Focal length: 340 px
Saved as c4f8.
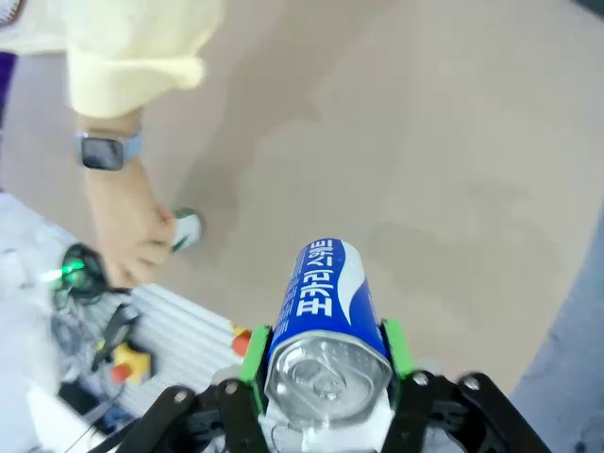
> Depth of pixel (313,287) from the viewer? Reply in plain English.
Close to 16.8cm.
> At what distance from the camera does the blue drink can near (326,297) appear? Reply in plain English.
Looks like 15.6cm.
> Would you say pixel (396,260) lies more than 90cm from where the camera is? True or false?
false
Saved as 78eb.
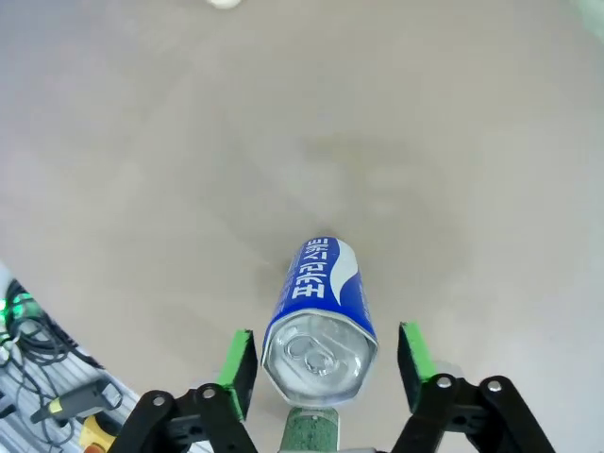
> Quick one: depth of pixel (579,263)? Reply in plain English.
Its depth is about 26.2cm.
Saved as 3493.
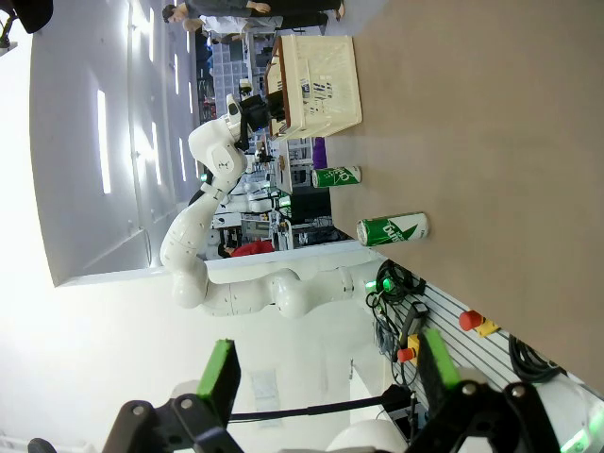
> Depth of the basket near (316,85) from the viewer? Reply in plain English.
Estimated at 82.9cm.
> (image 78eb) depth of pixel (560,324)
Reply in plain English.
Around 27.7cm.
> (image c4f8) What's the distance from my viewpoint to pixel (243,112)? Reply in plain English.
I'd estimate 43.1cm.
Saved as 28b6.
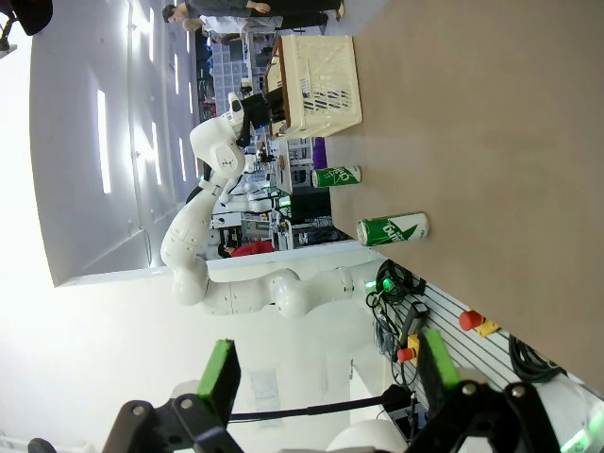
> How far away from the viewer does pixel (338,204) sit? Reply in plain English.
Its depth is about 121.0cm.
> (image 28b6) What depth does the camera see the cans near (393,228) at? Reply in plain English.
I'd estimate 61.6cm.
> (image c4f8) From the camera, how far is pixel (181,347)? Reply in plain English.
That's 67.6cm.
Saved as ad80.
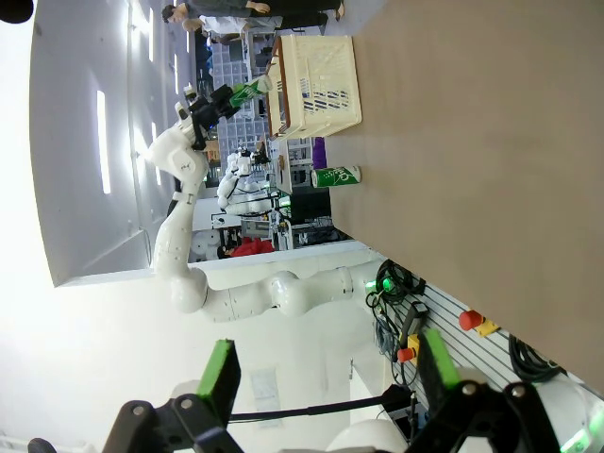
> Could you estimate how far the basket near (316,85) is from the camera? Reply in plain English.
The depth is 82.9cm.
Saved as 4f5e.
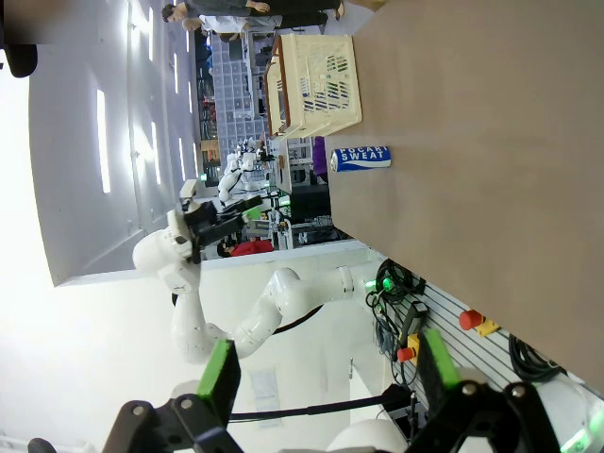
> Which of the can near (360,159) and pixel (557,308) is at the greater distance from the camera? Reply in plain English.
the can near (360,159)
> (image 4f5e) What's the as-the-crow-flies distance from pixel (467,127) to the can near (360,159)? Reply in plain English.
That's roughly 28.3cm.
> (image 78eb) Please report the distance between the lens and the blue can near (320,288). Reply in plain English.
Somewhere near 15.9cm.
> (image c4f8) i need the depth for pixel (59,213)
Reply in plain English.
It's 56.6cm away.
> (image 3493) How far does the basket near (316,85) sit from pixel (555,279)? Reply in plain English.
Somewhere around 71.6cm.
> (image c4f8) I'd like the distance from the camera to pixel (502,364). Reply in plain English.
The camera is 38.6cm from pixel (502,364).
